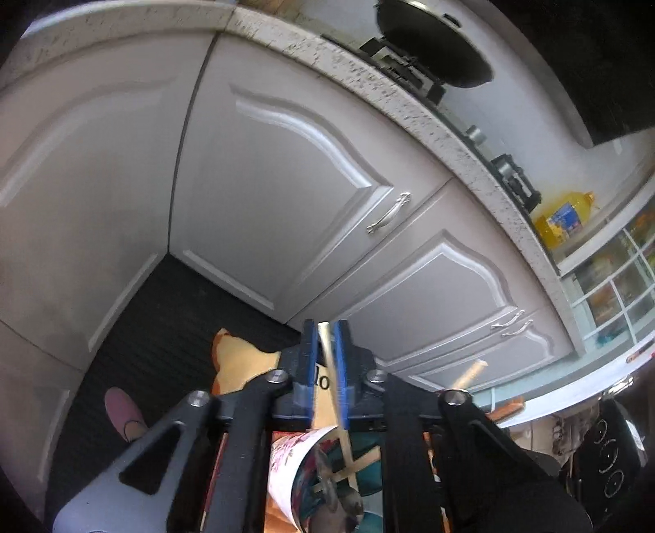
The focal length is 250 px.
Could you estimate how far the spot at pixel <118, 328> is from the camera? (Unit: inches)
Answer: Around 20 in.
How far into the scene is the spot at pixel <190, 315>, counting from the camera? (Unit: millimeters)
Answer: Around 674 mm.
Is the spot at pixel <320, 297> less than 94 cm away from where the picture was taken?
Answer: Yes.
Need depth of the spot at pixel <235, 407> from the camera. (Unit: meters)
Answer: Around 0.06 m.
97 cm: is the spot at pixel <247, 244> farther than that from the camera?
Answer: No.
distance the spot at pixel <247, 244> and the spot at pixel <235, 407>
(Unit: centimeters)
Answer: Around 54 cm.
